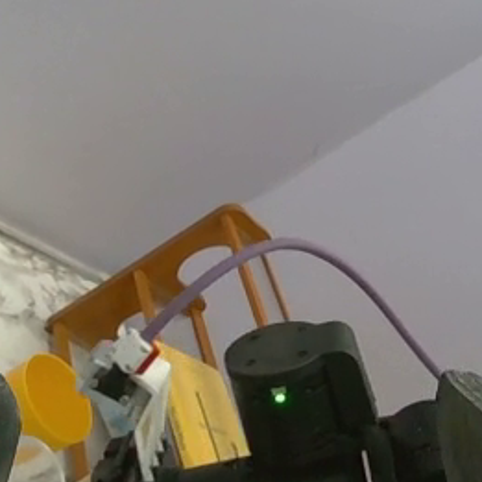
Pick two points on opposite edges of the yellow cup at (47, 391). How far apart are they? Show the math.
Actual size ≈ 8.5 cm
Endpoints: (36, 355), (66, 448)
Size in pixels = sqrt((66 - 36)^2 + (448 - 355)^2) = 98 px
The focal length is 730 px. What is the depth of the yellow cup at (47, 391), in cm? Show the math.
Depth = focal length * actual size / size in pixels = 730 * 8.5 / 98 = 63.3 cm
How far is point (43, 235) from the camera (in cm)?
105.9
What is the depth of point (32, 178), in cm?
95.7
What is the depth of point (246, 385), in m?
0.37
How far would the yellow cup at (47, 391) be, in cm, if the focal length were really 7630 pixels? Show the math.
Depth = focal length * actual size / size in pixels = 7630 * 8.5 / 98 = 661.8 cm
